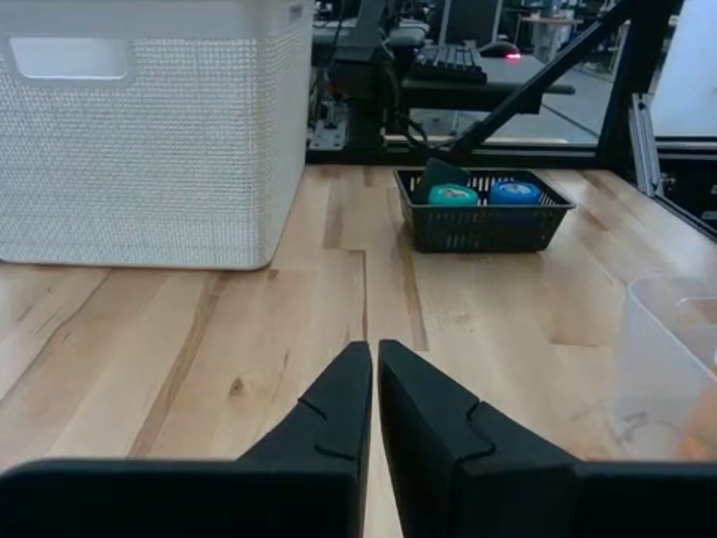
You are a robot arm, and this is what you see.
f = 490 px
[request] What is the distance between the camera and the point at column 635, row 481?
[reply] The z-distance from the camera to the point at column 635, row 481 is 36 mm.
[request] Can you tell me whether the point at column 311, row 489 or the point at column 427, row 289 is closer to the camera?
[reply] Of the point at column 311, row 489 and the point at column 427, row 289, the camera is closer to the point at column 311, row 489.
[request] depth of the point at column 402, row 260
[reply] The estimated depth of the point at column 402, row 260 from the camera is 480 mm.
[request] From the camera, how far is the point at column 514, row 141?
[reply] From the lens, the point at column 514, row 141 is about 803 mm away.
[request] Camera-to-point at column 456, row 262 range?
[reply] The depth of the point at column 456, row 262 is 479 mm.
[request] Give the 3D distance separating the point at column 635, row 481 and the point at column 402, row 260.
[reply] The point at column 635, row 481 and the point at column 402, row 260 are 445 mm apart.
[request] Estimate how far from the lens the point at column 705, row 380 is.
[reply] Relative to the camera, the point at column 705, row 380 sits at a depth of 214 mm.
